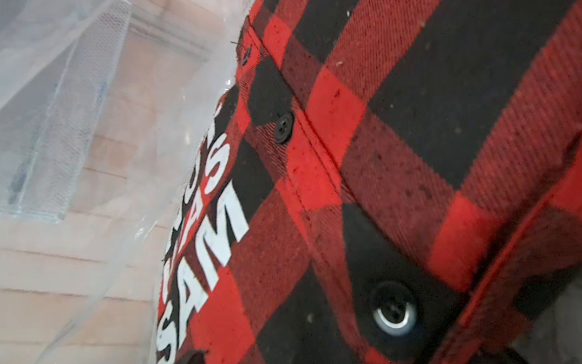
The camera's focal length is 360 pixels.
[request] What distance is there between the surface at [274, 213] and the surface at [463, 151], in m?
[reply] 0.083 m
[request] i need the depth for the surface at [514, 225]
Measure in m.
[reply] 0.067 m
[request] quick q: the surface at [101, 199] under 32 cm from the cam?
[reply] No
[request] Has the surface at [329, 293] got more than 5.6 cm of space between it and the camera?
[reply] Yes
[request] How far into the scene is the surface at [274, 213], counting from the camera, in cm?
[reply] 14.1 cm
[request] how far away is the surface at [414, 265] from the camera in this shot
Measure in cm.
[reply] 8.1 cm
